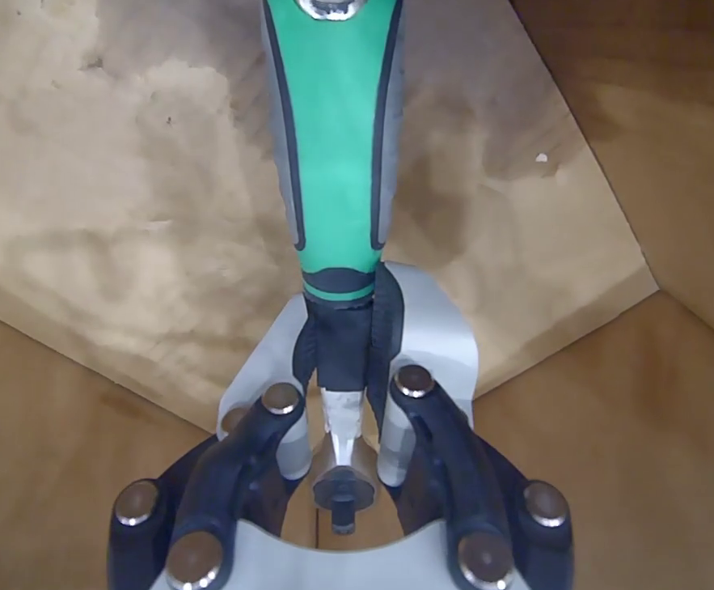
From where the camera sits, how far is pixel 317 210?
0.089 meters

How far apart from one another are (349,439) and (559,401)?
0.104 m

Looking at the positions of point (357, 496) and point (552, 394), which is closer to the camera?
point (357, 496)

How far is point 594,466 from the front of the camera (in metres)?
0.151

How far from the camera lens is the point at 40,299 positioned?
15.5 cm

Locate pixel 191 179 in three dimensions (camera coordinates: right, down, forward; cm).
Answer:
(-5.6, -3.8, 13.0)

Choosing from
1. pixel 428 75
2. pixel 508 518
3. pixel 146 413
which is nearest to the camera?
pixel 508 518

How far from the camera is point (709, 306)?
0.128m

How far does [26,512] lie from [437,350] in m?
0.152

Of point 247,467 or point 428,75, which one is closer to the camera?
point 247,467

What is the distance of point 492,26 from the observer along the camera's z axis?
0.353ft

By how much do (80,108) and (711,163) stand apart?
0.168 metres

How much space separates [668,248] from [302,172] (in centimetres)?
12.7

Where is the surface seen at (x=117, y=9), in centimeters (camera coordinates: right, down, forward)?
(-6.7, -7.8, 10.0)

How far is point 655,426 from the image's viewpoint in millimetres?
143

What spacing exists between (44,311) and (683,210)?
229 mm

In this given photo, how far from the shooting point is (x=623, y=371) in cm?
16.3

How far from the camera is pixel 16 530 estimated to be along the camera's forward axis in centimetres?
12.8

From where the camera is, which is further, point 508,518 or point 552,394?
point 552,394

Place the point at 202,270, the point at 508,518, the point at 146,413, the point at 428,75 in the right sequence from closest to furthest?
the point at 508,518 < the point at 428,75 < the point at 202,270 < the point at 146,413

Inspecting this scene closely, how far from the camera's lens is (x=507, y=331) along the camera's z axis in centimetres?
17.8

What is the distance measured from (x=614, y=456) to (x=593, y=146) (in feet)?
0.379

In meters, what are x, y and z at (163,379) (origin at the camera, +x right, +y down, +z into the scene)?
(-0.091, 0.041, 0.185)
